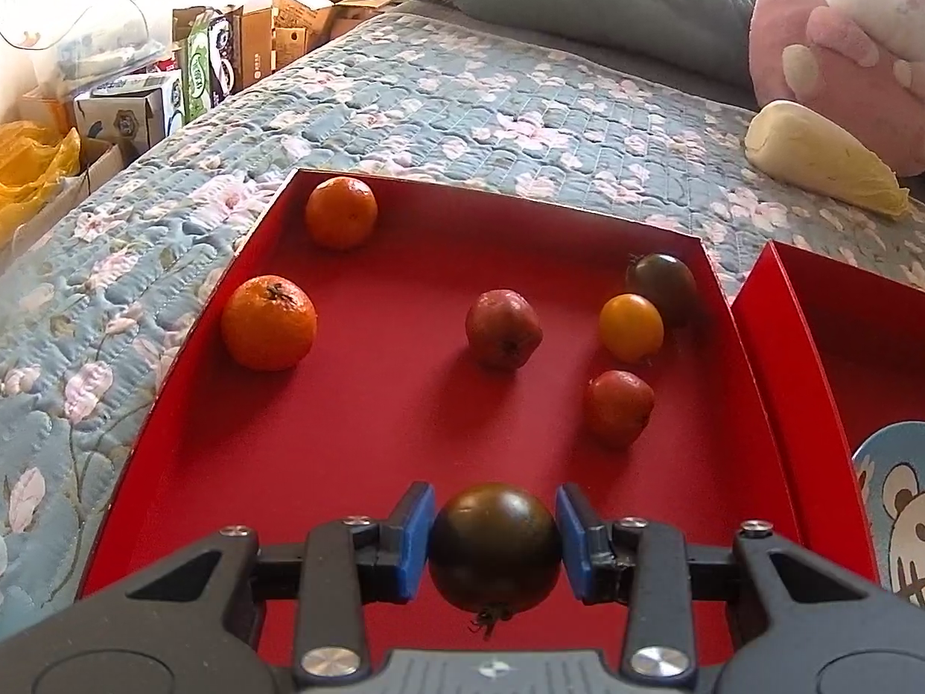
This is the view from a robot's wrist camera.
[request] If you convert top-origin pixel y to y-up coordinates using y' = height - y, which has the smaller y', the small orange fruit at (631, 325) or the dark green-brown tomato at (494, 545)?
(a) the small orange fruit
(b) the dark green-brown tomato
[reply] b
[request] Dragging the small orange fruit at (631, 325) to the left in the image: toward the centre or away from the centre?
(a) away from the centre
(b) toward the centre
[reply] b
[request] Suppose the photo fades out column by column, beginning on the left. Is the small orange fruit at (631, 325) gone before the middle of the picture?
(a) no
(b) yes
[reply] a
